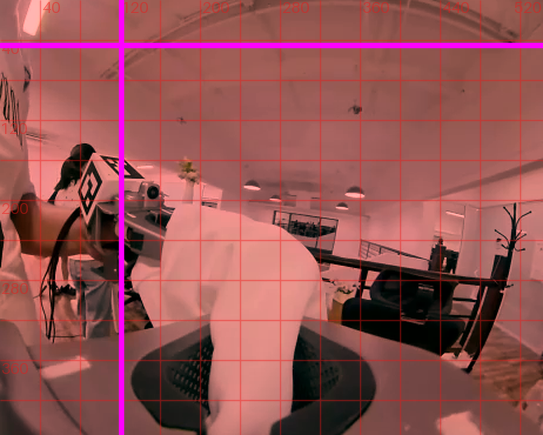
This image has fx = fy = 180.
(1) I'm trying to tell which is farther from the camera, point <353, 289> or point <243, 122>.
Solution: point <243, 122>
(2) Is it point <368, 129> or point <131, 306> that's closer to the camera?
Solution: point <131, 306>
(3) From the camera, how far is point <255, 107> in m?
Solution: 3.48 meters
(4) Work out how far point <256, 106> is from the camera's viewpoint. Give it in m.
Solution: 3.43 meters
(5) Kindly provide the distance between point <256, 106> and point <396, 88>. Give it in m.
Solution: 2.63 meters
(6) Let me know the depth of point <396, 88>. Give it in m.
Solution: 2.23 meters
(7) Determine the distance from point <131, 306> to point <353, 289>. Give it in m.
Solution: 2.32 meters
